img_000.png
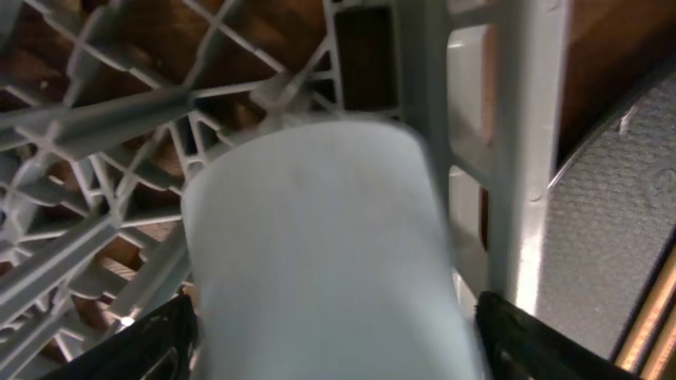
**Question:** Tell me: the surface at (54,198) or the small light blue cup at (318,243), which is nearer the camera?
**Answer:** The small light blue cup at (318,243).

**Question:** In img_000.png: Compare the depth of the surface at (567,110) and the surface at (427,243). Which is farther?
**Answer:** The surface at (567,110).

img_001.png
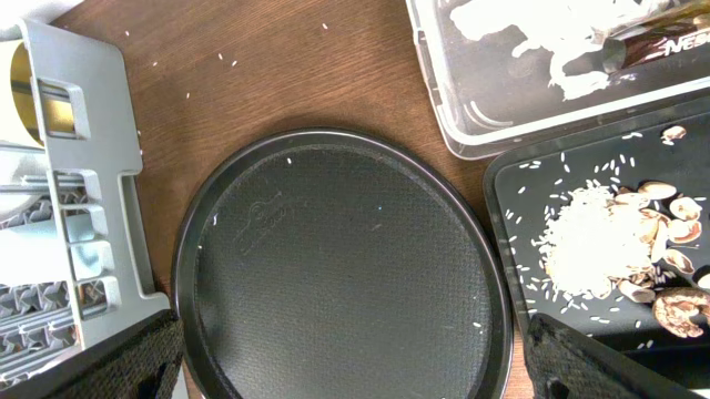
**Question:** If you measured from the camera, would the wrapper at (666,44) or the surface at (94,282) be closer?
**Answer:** The wrapper at (666,44).

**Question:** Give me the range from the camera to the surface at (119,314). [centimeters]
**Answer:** 38.7 centimetres.

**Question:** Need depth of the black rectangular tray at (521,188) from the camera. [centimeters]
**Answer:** 30.2 centimetres.

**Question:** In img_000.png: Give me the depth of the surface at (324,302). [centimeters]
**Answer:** 6.6 centimetres.

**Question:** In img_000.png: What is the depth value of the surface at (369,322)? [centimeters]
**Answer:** 6.5 centimetres.

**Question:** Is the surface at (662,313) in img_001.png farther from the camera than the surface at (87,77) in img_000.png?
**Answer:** Yep.

